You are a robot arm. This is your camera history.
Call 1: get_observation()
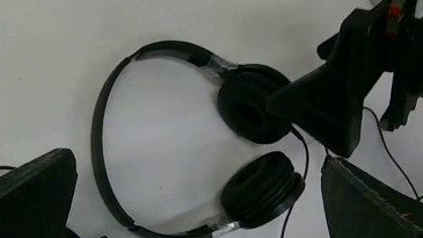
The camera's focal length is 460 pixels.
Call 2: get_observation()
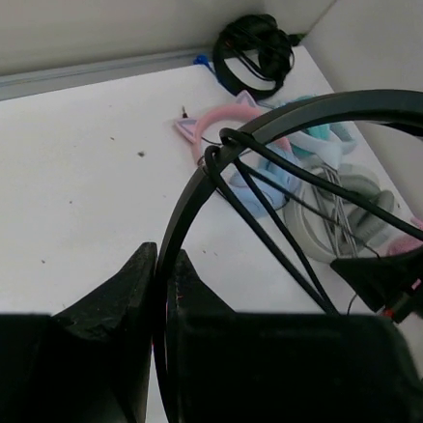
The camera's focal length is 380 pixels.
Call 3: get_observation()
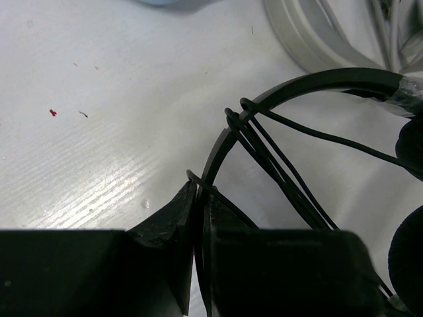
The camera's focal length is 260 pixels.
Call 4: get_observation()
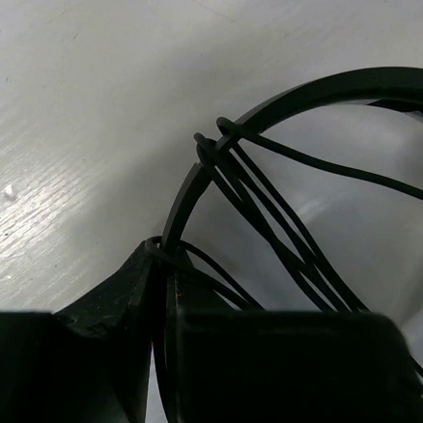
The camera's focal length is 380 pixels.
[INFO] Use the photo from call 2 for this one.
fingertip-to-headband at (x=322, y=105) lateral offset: Right 45 mm
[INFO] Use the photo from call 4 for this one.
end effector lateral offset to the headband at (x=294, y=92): Right 39 mm
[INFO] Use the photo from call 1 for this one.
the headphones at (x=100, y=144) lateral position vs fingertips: Left 80 mm
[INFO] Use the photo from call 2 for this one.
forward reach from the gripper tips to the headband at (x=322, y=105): 5 mm
